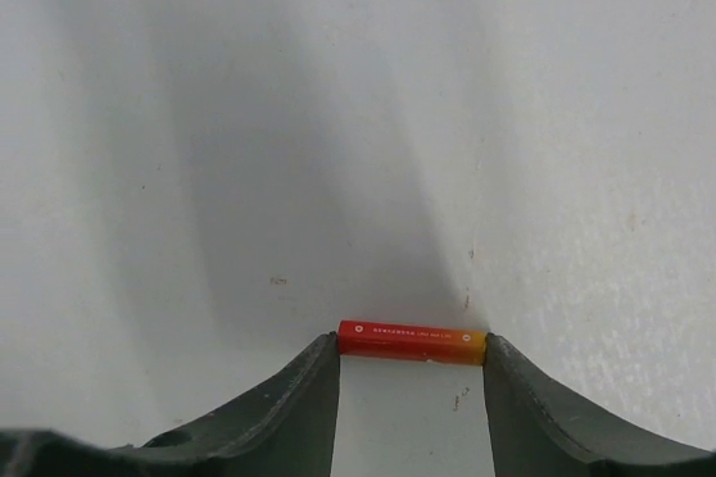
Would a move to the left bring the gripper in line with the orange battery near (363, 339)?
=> yes
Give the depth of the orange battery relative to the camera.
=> 14.5 cm
